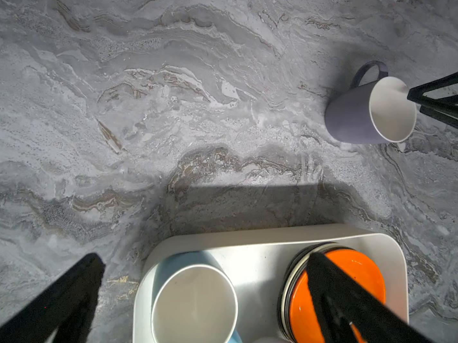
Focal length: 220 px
> State the distance between the gripper fingertips and the light blue mug at (195, 310). Measure in cm.
20.4 centimetres
> fingertips to the orange plate at (351, 260), forward component along the gripper's pointing direction only, in cm?
13.9 centimetres
> How far must the arm move sideways so the gripper is aligned with the orange plate at (351, 260), in cm?
20.8 centimetres right
